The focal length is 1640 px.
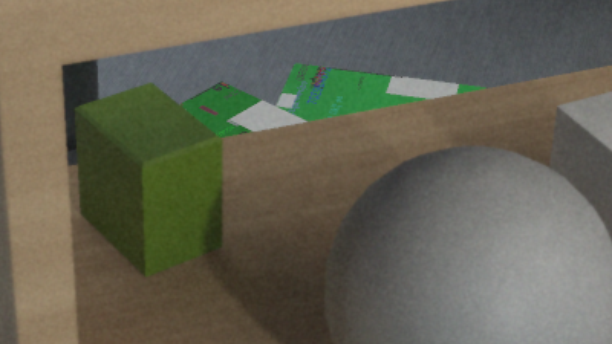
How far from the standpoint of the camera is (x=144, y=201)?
41.8 centimetres

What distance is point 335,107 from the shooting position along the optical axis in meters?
0.985

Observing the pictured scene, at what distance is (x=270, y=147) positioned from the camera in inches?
19.17

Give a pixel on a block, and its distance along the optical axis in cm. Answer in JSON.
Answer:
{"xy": [150, 178], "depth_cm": 41.5}

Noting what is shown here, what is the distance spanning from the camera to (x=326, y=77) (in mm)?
1015

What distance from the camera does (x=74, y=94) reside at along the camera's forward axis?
96.7cm

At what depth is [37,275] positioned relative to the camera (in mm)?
264

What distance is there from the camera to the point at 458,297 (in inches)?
13.53

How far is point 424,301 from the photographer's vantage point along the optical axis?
34.6 cm

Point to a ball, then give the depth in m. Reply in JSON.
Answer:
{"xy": [473, 294], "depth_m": 0.343}
